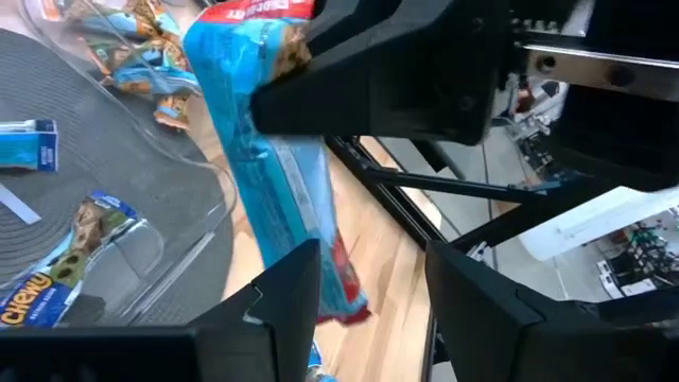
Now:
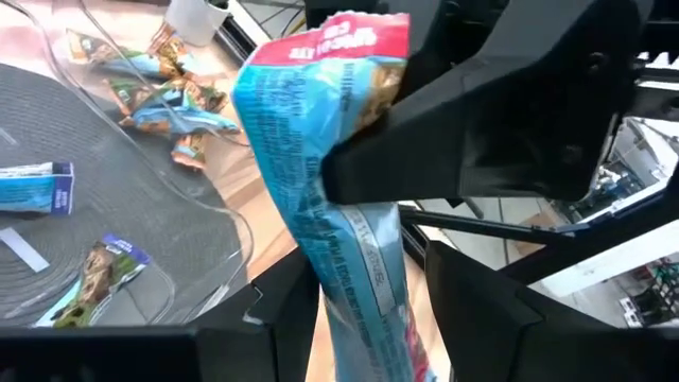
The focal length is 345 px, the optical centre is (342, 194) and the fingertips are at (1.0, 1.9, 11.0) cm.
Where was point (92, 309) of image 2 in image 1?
[86, 257]
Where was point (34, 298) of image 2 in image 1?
[29, 248]
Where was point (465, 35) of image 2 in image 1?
out of view
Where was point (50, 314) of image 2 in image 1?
[46, 261]
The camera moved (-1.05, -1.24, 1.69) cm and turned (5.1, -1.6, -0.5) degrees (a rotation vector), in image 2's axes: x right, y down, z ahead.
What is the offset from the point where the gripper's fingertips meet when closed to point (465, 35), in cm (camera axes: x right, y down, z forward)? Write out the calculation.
Match in image 1: out of view, so can't triangulate
Depth ~ 12.3 cm
Right of the camera = (x - centre x) * depth / focal length = (465 - 342) * 12.3 / 345 = 4.4 cm
Down from the camera = (y - centre y) * depth / focal length = (35 - 194) * 12.3 / 345 = -5.7 cm
From the fingertips = (right, down, depth) - fingertips = (4.4, -5.7, 12.3) - (1.0, 1.9, 11.0) = (3.4, -7.6, 1.3) cm
Would closing now pinch that exact spot? no
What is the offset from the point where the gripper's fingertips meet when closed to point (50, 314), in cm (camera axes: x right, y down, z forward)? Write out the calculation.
Match in image 1: (46, 261)
Lens distortion: small
With the camera's turn undone = (46, 261) rotated by (-5.1, 1.6, 0.5) degrees = (56, 289)
Disparity in y = 289 - 314 = -25 px
Pixels from centre = 289 - 194 = 95 px
Depth = (focal length * move down - pixels from centre * move ahead) / disparity = (345 * (-1.24) - 95 * 1.69) / (-25) = (-427.8 - 160.55) / (-25) = -588.35 / (-25) = 23.5 cm
Right of the camera ~ -20.2 cm
Down from the camera ~ 8.4 cm
From the fingertips = (right, down, depth) - fingertips = (-20.2, 8.4, 23.5) - (1.0, 1.9, 11.0) = (-21.2, 6.5, 12.5) cm
Would closing now pinch that exact spot? no
